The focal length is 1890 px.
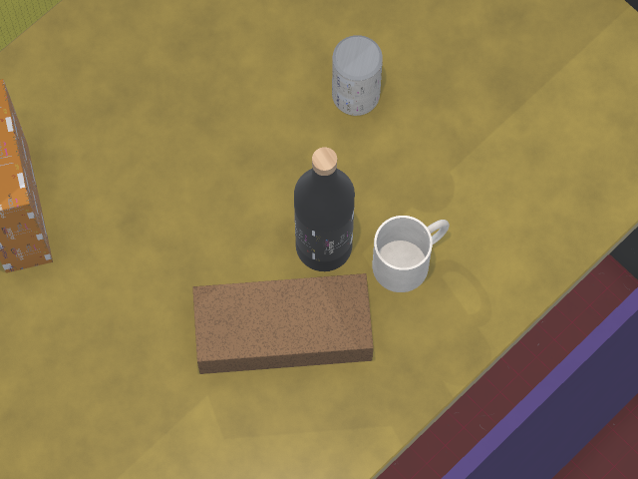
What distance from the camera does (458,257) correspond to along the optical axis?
8.292 feet

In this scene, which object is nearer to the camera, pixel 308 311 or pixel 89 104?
pixel 308 311

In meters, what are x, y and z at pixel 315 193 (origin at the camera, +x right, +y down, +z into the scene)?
(-0.004, -0.057, 2.313)

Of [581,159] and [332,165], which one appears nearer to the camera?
[332,165]

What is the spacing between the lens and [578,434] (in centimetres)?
300.5

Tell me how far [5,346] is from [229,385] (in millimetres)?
300

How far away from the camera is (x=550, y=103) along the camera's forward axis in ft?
8.546

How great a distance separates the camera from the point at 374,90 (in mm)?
2539

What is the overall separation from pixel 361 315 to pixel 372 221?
0.165 metres

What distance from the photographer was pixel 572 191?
2.560m

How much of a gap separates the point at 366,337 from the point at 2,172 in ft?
1.661

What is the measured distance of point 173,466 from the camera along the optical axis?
2.430 meters

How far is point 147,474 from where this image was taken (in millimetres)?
2426

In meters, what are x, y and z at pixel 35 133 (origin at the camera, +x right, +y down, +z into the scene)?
(-0.389, -0.145, 2.589)

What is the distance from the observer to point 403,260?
2522mm

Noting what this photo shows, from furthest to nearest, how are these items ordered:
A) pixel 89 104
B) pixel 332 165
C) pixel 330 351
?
pixel 89 104 → pixel 330 351 → pixel 332 165

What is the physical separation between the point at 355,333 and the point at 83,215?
41.3 cm
